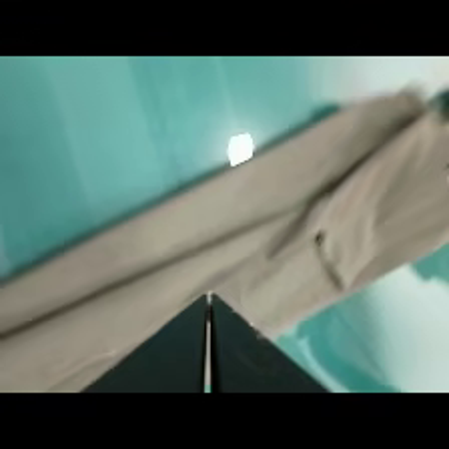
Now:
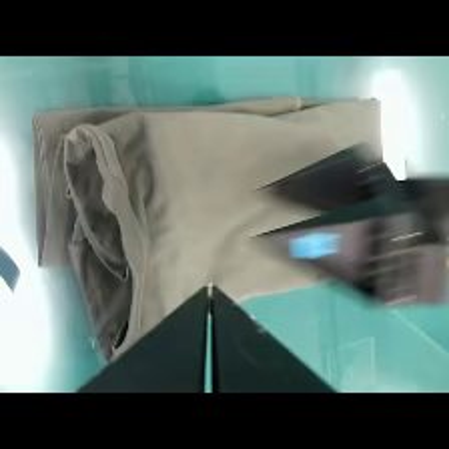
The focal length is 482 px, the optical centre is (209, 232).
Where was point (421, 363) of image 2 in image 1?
out of view
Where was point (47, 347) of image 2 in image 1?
out of view
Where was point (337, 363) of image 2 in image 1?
out of view
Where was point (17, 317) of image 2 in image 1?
out of view
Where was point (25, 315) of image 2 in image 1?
out of view
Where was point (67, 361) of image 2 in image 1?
out of view
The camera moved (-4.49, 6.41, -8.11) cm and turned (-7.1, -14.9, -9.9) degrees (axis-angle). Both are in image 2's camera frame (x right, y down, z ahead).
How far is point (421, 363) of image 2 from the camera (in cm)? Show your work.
In image 1: out of view, so can't triangulate
Depth ≈ 57.4 cm
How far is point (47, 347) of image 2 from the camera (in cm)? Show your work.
In image 1: out of view, so can't triangulate
Depth ≈ 43.4 cm
